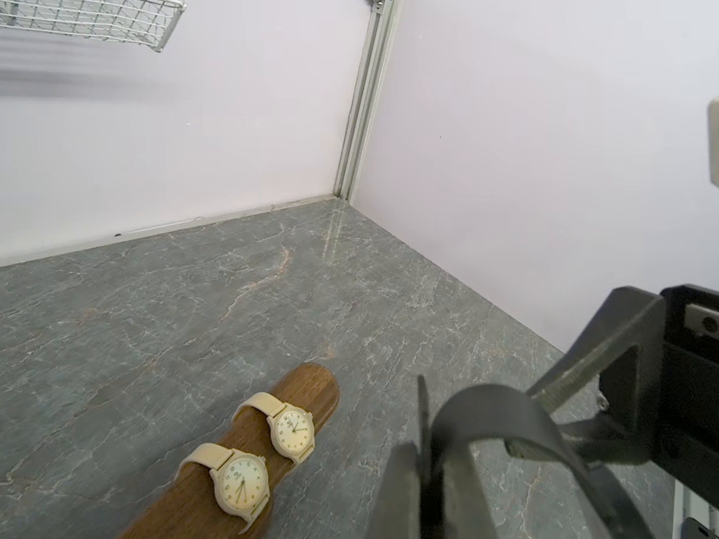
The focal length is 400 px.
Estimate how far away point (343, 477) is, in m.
0.37
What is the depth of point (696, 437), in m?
0.13
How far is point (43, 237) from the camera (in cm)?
48.7
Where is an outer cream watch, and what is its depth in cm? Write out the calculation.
Pixel: (292, 422)
Endpoints: (248, 398), (314, 447)
Size in the image = sqrt((314 - 248)^2 + (447 - 398)^2) = 82 px
Real size ≈ 5.9 cm
Distance from the camera = focal length * real size / size in the image = 400 * 5.9 / 82 = 28.8 cm
